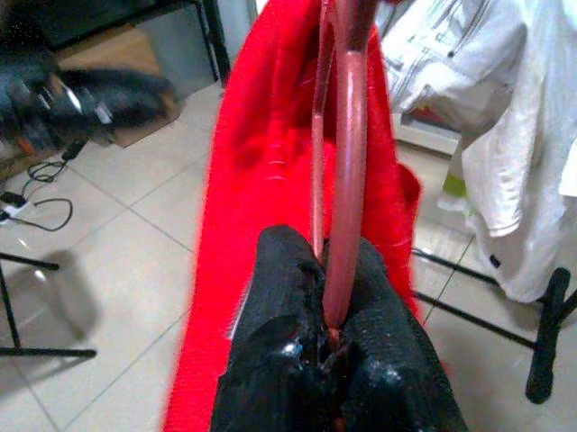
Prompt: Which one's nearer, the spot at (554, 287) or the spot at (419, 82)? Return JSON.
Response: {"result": "spot at (419, 82)"}

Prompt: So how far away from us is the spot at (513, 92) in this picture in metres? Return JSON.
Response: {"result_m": 0.50}

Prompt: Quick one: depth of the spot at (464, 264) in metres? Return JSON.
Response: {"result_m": 1.04}

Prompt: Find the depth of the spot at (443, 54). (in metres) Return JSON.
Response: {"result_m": 0.53}

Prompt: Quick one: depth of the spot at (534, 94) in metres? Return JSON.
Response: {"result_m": 0.49}

